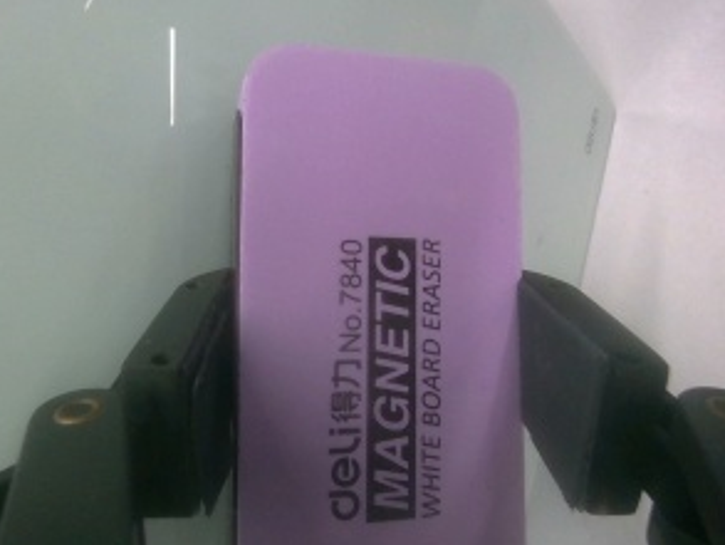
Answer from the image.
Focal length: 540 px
The distance between the camera and the spot at [421, 224] comes out to 8 centimetres.
The distance between the camera and the spot at [120, 414] comes out to 6 centimetres.
The distance between the camera and the spot at [478, 58] comes out to 17 centimetres.
The distance between the camera and the spot at [335, 144] comes out to 8 centimetres.
The distance between the camera and the spot at [360, 58] comes out to 8 centimetres.
The distance between the camera and the spot at [661, 258] comes out to 20 centimetres.
